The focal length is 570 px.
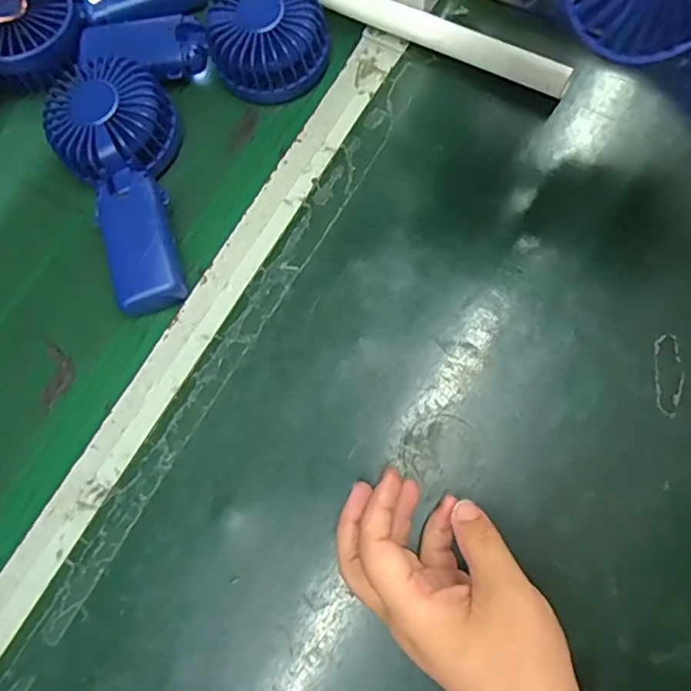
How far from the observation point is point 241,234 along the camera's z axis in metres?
0.392

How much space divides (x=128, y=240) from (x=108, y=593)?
0.701ft

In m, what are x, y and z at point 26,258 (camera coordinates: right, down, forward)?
(-0.225, -0.061, 0.403)

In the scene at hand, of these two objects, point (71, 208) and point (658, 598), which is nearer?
point (658, 598)

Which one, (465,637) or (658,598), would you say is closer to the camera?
(465,637)

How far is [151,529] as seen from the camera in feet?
1.088

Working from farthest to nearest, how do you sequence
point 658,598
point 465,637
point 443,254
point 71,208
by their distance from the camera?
point 71,208 → point 443,254 → point 658,598 → point 465,637

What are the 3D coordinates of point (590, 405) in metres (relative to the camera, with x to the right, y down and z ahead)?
(0.147, 0.036, 0.344)

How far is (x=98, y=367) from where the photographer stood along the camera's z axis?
0.380 m

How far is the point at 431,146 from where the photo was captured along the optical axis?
1.311 ft

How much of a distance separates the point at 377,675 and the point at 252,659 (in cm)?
6.8

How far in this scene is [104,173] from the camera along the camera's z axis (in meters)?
0.387

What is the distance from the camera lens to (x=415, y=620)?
256 mm

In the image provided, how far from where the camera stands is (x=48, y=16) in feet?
1.371

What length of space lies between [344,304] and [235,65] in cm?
19.3

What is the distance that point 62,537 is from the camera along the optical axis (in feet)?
1.111

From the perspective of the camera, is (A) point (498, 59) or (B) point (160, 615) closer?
(B) point (160, 615)

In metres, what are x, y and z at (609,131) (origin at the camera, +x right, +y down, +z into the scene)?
(0.183, -0.148, 0.396)

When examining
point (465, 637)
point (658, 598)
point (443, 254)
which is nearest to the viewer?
point (465, 637)

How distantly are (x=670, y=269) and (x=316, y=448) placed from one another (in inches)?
9.87

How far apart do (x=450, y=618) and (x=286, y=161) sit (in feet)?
1.015

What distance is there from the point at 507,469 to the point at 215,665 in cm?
19.6

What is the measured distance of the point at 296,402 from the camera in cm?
35.1
